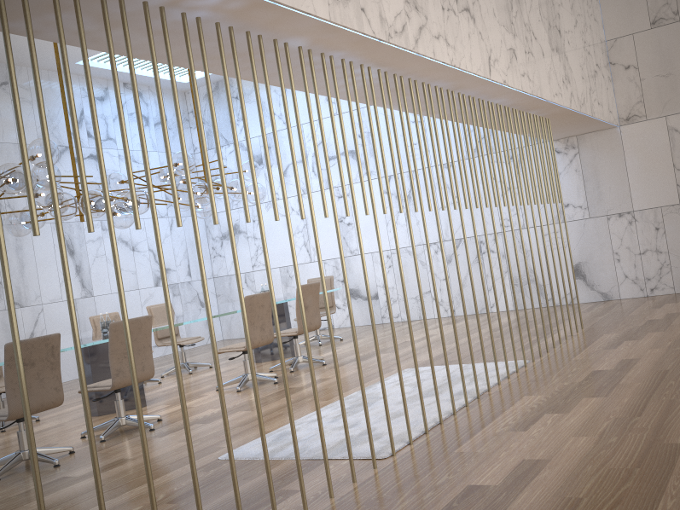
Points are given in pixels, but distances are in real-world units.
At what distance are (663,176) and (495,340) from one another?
393 centimetres

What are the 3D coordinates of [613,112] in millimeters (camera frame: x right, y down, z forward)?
(3882, -2026, 10684)

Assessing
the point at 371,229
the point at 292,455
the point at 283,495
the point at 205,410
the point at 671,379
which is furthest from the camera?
the point at 371,229

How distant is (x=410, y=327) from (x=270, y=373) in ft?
14.6

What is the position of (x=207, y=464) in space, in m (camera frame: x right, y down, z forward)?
(-0.89, 1.41, 5.09)

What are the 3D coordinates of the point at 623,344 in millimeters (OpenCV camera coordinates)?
(2691, 855, 7180)

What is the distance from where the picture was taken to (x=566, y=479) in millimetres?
3656

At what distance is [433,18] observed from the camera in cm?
535

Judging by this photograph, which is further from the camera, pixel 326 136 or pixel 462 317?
pixel 326 136

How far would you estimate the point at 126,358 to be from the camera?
6615 millimetres

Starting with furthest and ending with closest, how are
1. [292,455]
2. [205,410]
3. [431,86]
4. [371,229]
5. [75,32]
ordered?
1. [371,229]
2. [205,410]
3. [431,86]
4. [292,455]
5. [75,32]

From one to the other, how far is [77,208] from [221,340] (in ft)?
25.8

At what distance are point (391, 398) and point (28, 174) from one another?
13.7 ft

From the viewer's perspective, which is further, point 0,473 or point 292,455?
point 0,473

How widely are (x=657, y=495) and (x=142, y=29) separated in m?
3.23

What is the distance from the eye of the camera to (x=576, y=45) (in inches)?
362

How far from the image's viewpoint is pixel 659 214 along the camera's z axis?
10.7 m

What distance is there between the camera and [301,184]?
544 inches

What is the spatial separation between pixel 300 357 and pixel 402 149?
489cm

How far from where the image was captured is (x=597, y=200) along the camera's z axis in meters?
11.2

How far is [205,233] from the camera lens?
1502 cm

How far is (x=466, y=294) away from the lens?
12329 mm
